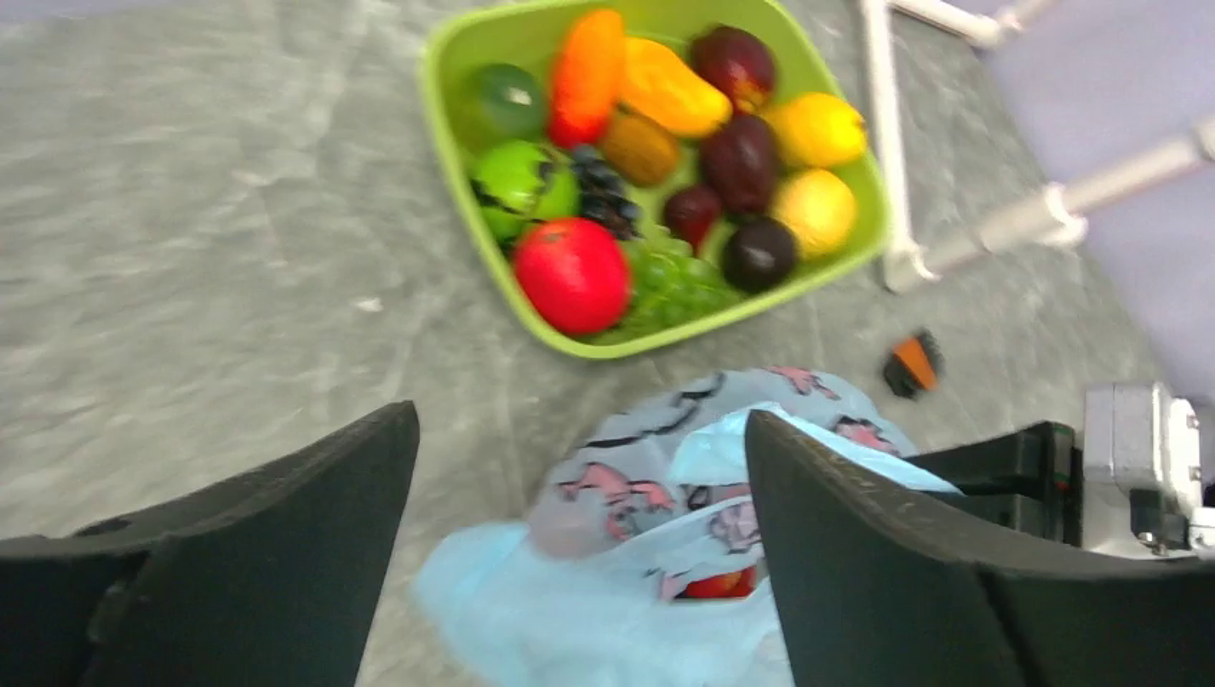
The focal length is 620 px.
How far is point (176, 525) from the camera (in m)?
0.076
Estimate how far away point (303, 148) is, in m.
0.460
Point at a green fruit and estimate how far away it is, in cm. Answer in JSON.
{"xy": [525, 185], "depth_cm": 41.9}
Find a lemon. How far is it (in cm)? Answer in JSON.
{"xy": [815, 201], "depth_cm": 51.9}
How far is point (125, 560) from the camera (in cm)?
6.0
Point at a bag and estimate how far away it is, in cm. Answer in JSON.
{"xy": [618, 530], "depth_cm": 32.9}
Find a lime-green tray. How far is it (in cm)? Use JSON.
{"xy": [512, 35], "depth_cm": 47.4}
